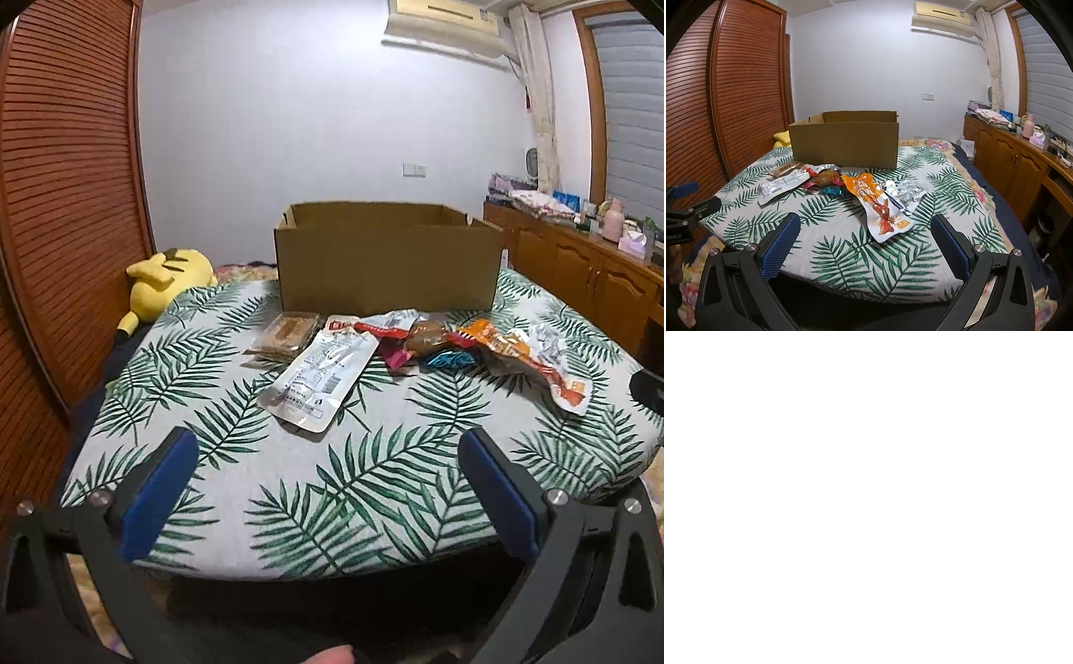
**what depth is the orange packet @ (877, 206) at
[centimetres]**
Approximately 25.6 cm.

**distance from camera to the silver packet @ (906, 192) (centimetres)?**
It's roughly 28.8 cm from the lens.

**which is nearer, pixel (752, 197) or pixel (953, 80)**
Pixel (752, 197), it seems.

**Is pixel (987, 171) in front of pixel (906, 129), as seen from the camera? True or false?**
true

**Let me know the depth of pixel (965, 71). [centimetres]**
Maybe 155.8 cm.

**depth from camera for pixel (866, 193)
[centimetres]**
Its depth is about 27.7 cm.

